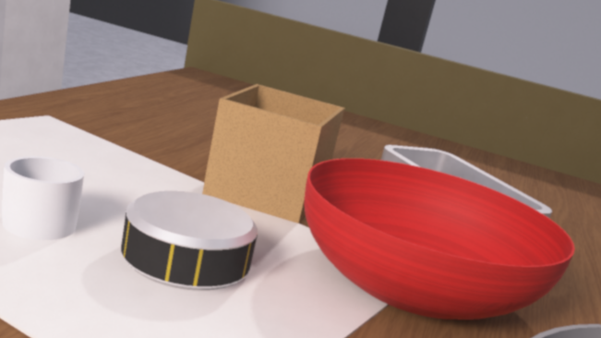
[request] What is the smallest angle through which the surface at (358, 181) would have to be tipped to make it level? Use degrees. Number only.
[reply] 76
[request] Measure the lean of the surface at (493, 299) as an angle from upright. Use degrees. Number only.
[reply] 21
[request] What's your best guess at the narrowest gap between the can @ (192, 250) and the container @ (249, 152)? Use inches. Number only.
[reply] 3
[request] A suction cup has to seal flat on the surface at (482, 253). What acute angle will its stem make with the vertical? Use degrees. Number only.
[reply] 42
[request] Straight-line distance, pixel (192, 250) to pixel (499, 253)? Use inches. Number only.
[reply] 10
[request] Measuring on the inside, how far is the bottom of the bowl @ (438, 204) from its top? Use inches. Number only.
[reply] 2
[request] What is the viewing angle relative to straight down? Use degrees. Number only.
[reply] 74
